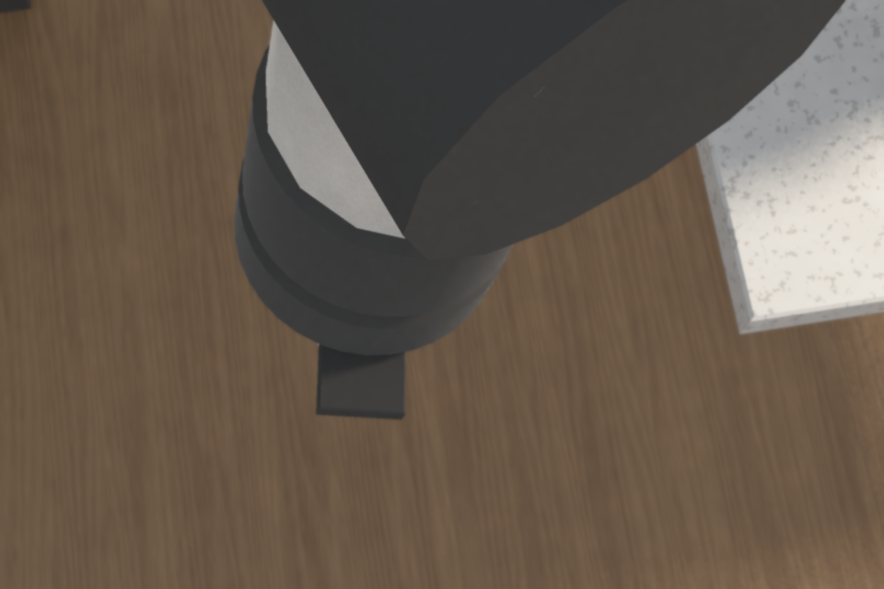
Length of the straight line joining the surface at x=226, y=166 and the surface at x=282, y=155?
My estimate is 132.5 cm.
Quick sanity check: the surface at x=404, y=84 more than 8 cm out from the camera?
Yes.
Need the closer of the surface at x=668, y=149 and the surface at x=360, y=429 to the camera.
The surface at x=668, y=149 sits closer.
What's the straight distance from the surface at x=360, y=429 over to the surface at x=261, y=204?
They're about 119.9 cm apart.
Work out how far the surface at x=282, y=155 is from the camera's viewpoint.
It's roughly 26.5 cm from the lens.
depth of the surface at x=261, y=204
Roughly 28.4 cm from the viewpoint.
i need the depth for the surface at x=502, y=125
I'd say 17.7 cm.
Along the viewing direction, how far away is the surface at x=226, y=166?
156.4 cm or so.
